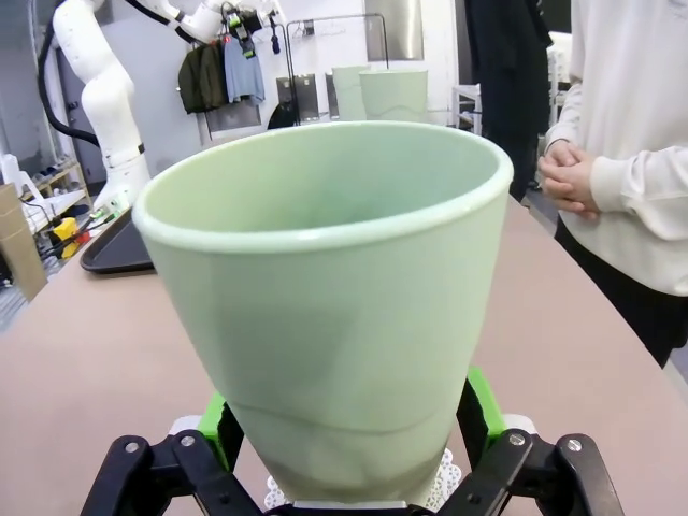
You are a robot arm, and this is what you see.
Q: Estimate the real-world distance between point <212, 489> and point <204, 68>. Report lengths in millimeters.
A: 4182 mm
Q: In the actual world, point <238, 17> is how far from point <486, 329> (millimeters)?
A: 962 mm
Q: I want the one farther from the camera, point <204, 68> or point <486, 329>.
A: point <204, 68>
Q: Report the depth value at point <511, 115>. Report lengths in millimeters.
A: 1972 mm
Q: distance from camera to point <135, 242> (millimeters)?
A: 451 mm
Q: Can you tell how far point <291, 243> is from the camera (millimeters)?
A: 52 mm
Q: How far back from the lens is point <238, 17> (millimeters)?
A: 824 mm
